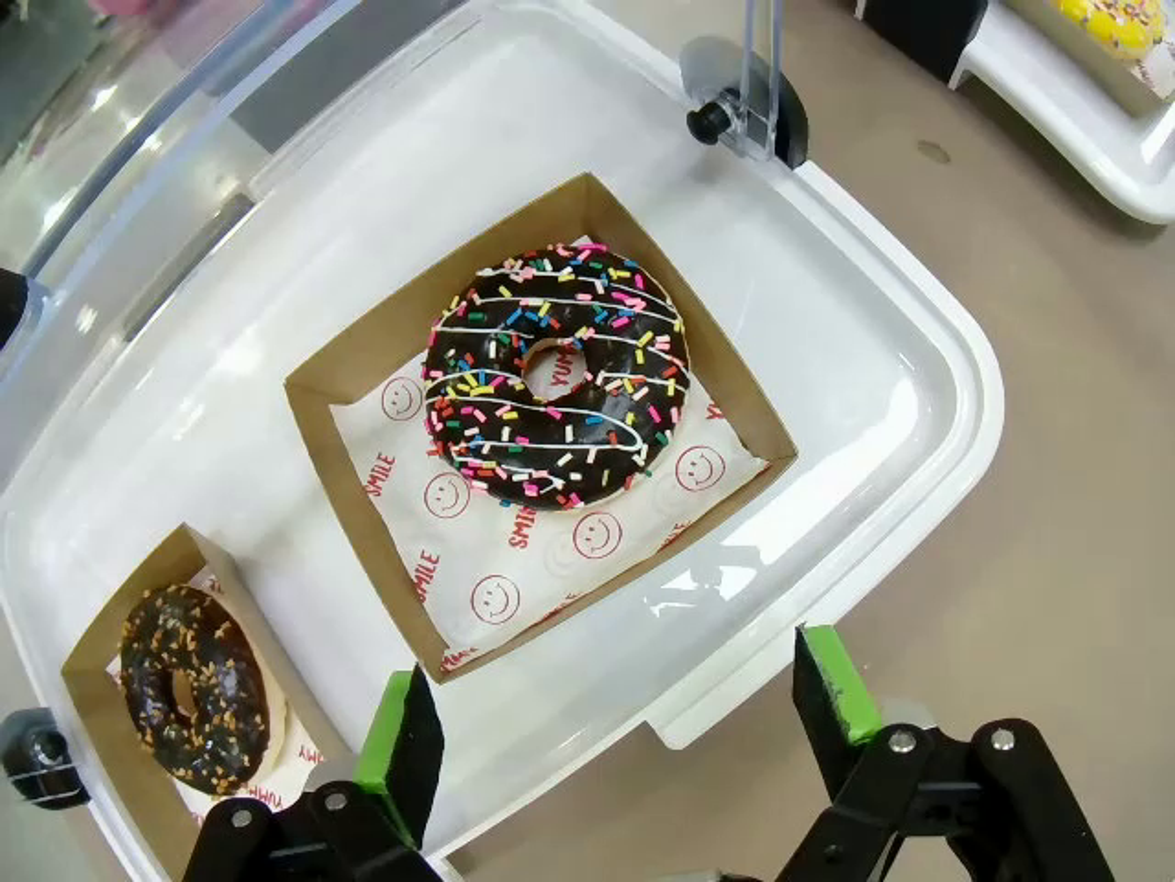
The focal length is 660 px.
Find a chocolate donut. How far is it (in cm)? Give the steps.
Location: (564, 451)
Endpoints: (425, 382), (687, 371)
Span in pixels = √((687 − 425)² + (382 − 371)²) = 262 px
Real span ≈ 8.9 cm
Depth = focal length × real span / span in pixels = 660 × 8.9 / 262 = 22.4 cm
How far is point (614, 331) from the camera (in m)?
0.210
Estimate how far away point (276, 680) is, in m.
0.229
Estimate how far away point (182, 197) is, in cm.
25.9
